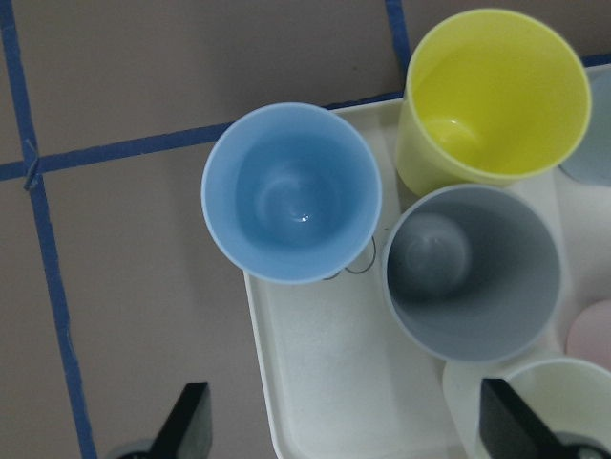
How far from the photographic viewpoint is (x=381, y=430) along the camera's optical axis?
0.27m

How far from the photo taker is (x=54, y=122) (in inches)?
10.67

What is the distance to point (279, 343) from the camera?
0.884 ft

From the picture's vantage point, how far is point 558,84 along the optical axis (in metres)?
0.20

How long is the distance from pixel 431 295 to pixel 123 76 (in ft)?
0.74

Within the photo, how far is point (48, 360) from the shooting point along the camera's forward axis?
0.27m

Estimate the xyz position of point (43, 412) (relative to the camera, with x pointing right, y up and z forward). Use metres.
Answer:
(-0.164, -0.112, 0.274)

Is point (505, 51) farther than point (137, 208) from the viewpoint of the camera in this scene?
No

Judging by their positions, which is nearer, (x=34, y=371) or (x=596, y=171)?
(x=596, y=171)

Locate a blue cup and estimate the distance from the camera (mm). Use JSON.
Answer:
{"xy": [291, 192], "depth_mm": 263}

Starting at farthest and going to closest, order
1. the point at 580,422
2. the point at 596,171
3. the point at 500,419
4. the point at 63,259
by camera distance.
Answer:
the point at 63,259 > the point at 596,171 > the point at 580,422 > the point at 500,419

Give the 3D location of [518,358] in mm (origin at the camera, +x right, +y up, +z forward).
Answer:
(96, -58, 201)

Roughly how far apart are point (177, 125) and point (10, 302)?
15.0cm

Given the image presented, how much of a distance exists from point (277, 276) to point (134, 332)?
136mm

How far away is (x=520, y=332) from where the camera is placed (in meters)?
0.20

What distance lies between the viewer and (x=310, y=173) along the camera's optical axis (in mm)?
255

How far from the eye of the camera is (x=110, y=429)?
0.27 m

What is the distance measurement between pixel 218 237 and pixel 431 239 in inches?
5.27
